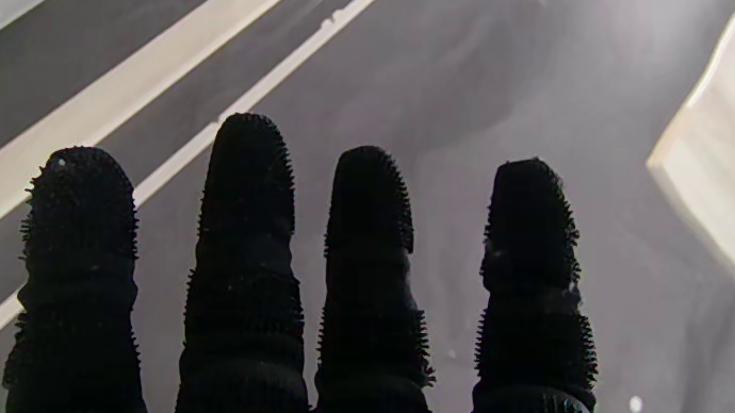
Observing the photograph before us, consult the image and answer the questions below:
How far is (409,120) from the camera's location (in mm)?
634

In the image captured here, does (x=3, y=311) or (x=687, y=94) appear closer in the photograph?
(x=3, y=311)

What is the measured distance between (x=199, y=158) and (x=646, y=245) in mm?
609

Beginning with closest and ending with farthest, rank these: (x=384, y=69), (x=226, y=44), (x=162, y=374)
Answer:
(x=162, y=374)
(x=226, y=44)
(x=384, y=69)

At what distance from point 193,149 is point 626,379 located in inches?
23.75

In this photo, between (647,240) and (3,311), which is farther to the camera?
(647,240)

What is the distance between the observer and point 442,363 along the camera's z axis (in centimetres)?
63.4

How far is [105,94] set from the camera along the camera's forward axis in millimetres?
478

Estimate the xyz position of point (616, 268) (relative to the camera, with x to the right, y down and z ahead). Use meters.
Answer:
(0.324, 0.079, 0.772)

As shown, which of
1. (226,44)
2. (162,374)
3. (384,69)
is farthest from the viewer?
(384,69)

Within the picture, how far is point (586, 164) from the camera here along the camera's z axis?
2.495 feet

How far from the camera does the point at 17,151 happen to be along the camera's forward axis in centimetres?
43.9

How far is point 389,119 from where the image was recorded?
622mm

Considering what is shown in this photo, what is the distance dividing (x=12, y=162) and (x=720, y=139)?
95.3 cm

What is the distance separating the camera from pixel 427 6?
2.159ft

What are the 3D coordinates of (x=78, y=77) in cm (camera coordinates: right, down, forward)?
(-23.7, -10.6, 46.6)

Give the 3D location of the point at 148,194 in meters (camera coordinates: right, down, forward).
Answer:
(-0.185, -0.011, 0.492)

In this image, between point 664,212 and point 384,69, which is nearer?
point 384,69

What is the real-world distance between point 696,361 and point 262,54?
0.718 meters

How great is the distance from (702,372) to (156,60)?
32.10 inches

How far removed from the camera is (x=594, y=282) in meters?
0.750

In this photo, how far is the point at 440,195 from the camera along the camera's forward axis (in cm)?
64.7

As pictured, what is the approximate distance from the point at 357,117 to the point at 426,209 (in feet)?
0.412
